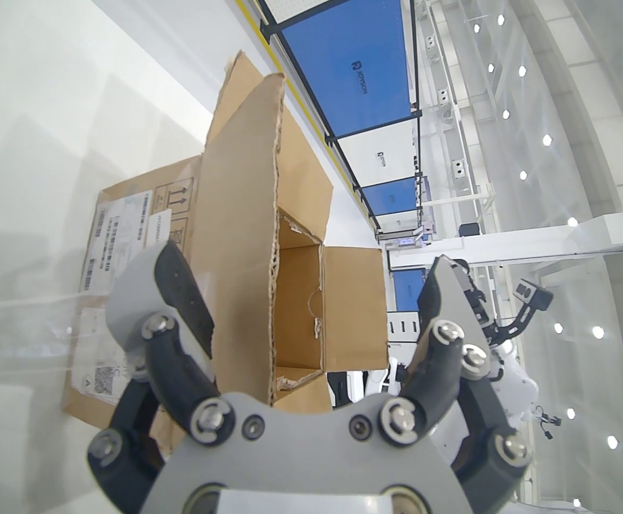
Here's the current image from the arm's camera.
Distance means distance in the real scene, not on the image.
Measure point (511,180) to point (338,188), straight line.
roughly 556 cm
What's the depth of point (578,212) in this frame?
roughly 520 cm
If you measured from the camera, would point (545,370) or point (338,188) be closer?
point (338,188)
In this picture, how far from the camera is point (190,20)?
roughly 124 cm
